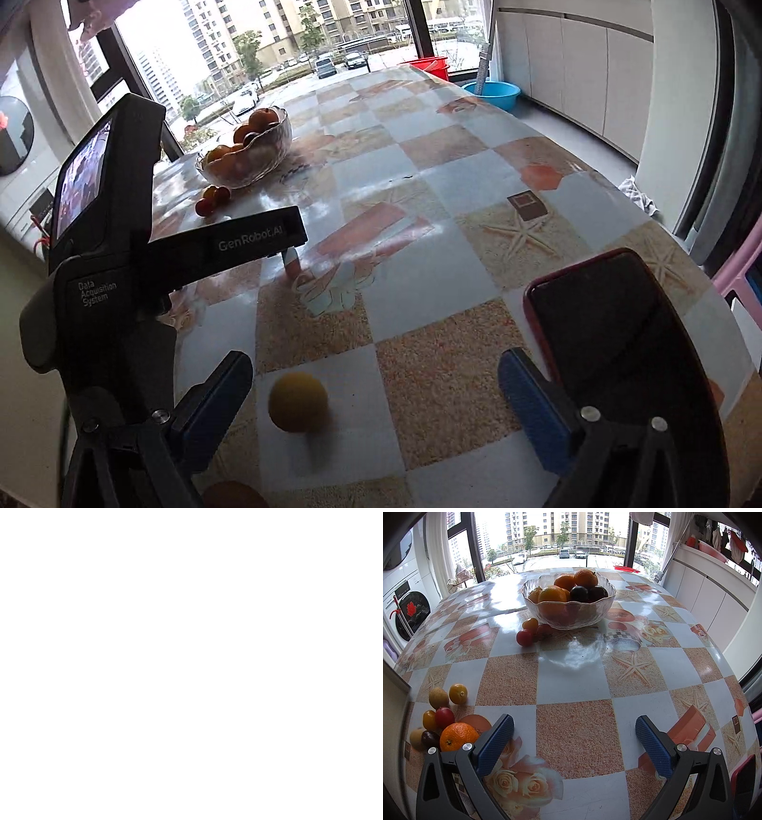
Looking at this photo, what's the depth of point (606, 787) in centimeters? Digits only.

8.0

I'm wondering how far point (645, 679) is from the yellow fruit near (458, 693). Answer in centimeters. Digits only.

18.6

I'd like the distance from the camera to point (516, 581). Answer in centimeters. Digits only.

30.1

